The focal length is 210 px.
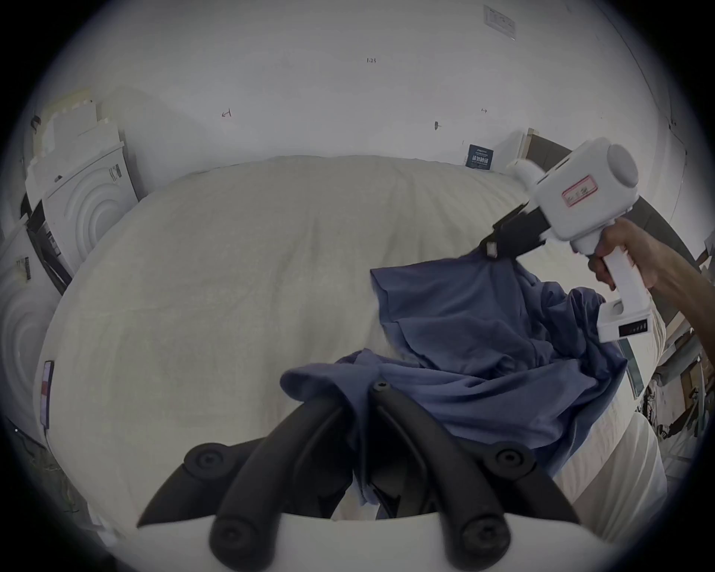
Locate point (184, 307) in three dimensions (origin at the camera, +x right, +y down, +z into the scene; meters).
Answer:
(-0.228, 0.027, 0.218)

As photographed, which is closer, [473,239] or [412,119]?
[473,239]

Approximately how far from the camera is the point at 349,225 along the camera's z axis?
348 mm

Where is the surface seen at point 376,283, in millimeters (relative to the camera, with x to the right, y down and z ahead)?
(23, -5, 256)

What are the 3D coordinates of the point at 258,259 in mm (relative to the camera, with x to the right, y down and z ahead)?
(-144, -40, 284)

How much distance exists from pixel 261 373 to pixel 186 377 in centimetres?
9.1

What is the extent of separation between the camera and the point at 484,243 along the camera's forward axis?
274mm

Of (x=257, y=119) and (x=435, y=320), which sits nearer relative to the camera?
(x=435, y=320)

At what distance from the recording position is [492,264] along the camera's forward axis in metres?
0.27

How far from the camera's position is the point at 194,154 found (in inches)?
27.34

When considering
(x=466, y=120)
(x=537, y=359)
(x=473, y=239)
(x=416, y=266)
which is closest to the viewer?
(x=537, y=359)

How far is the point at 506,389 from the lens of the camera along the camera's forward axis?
0.462 feet

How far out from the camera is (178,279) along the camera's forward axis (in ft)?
0.82

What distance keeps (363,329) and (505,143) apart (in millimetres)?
1371

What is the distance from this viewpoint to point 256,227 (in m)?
0.34

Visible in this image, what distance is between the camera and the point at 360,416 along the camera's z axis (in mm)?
80

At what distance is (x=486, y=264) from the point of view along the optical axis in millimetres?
273

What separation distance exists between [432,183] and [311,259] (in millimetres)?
468

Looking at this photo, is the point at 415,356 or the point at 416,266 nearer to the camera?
the point at 415,356

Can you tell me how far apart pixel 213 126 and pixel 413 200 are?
97.6 cm

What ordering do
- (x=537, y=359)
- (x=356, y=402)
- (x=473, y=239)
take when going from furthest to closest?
(x=473, y=239) → (x=537, y=359) → (x=356, y=402)

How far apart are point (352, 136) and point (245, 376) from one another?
1.00 m

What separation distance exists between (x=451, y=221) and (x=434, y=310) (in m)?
0.24
